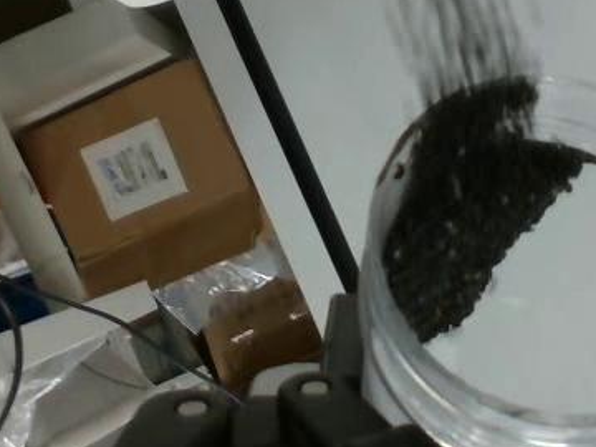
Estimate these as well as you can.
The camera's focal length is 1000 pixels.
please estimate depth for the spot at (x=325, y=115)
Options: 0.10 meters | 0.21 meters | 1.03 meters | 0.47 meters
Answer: 1.03 meters
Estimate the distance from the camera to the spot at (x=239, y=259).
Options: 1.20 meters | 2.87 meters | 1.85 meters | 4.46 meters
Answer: 1.20 meters
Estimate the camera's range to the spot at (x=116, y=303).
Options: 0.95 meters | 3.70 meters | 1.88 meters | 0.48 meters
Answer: 0.95 meters
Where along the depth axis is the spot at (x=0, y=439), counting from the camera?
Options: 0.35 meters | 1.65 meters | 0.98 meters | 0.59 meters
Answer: 1.65 meters
